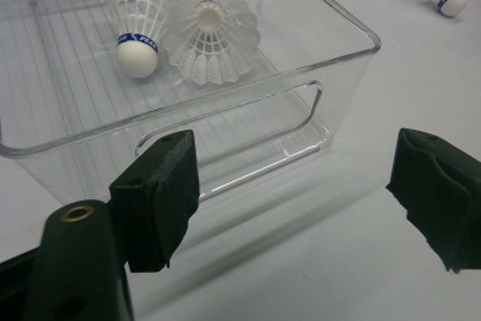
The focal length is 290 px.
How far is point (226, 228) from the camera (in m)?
0.156
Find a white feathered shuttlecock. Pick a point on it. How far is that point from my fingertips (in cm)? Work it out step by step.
Where the fingertips would meet: at (288, 148), depth ≈ 10.8 cm
White feathered shuttlecock: at (211, 39), depth ≈ 23.3 cm
Ahead = object depth - fingertip depth = 23.3 - 10.8 = 12.5 cm
Right of the fingertips ≈ -5.6 cm
Down from the fingertips ≈ -9.3 cm
Distance = √(ahead² + right² + down²) = √(12.5² + (-5.6)² + (-9.3)²) = 16.6 cm
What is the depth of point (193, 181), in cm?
9.8
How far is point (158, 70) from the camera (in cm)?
22.1
